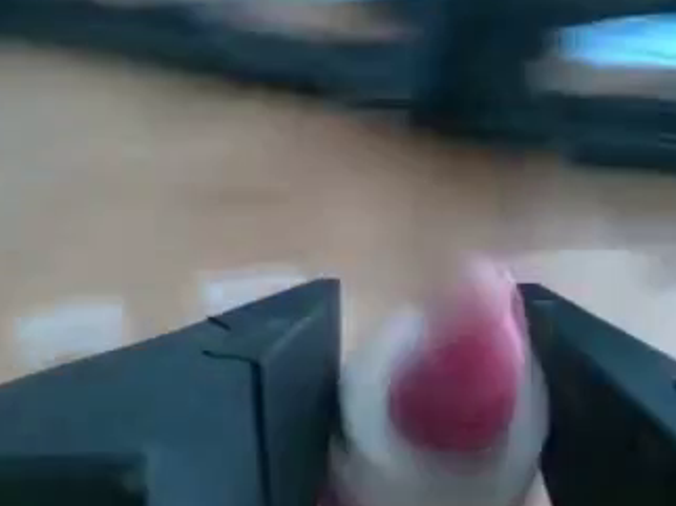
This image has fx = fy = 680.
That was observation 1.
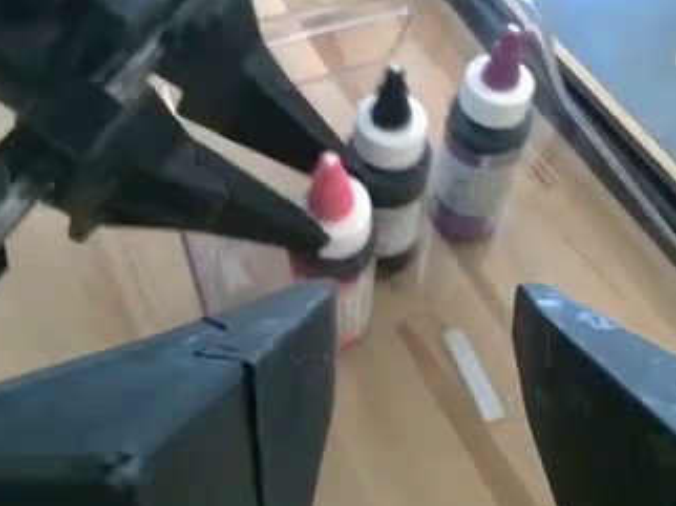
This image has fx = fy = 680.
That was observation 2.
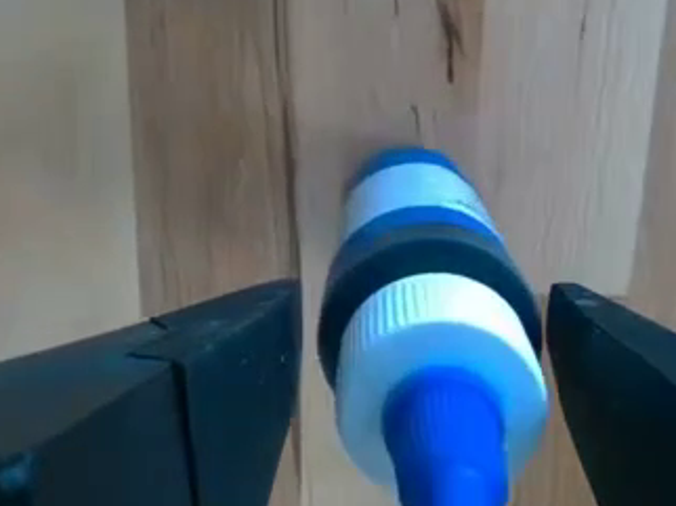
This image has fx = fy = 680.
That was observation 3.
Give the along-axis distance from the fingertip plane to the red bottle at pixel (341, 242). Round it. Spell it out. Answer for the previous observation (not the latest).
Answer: eleven centimetres
